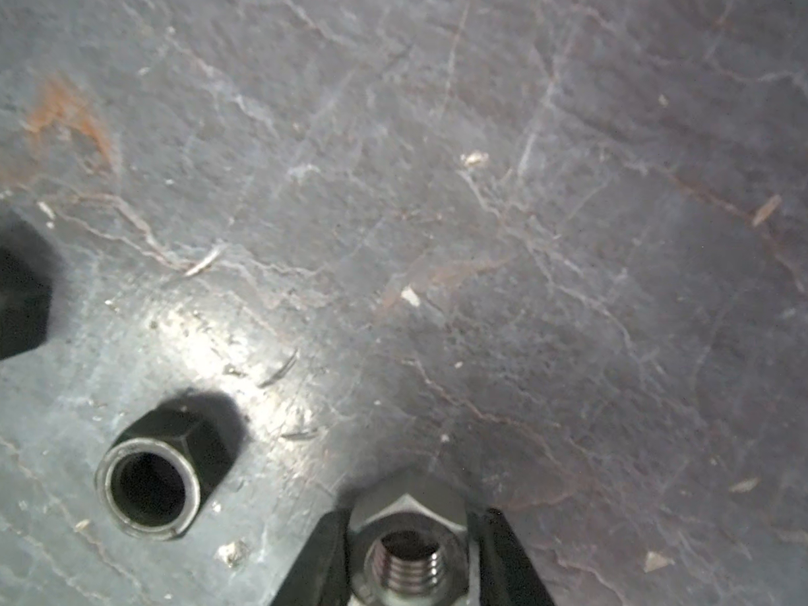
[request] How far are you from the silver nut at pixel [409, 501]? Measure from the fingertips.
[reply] roughly 0.014 metres
